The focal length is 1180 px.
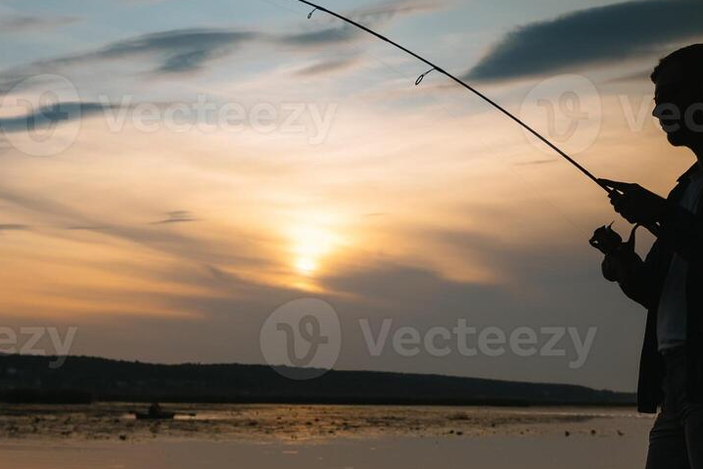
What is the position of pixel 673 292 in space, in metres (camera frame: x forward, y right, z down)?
(4.34, 1.18, 0.21)

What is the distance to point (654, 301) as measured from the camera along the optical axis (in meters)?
4.62

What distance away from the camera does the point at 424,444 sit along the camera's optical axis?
34272 mm

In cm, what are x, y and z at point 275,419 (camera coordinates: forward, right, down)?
(5817, -367, 894)

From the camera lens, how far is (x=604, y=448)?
109 ft

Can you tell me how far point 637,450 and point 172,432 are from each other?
15.5 meters

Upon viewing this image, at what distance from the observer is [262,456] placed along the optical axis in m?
25.6

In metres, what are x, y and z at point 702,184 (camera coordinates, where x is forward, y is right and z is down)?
(4.31, 1.29, -0.18)

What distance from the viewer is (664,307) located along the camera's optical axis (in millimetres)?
4385

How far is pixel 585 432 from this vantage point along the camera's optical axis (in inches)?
1930

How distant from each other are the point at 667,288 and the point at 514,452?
26.2m

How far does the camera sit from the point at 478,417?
75.5m

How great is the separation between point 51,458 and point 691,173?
68.0ft

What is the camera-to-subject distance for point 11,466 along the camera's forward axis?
68.8 feet

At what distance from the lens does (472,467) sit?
23.5 metres
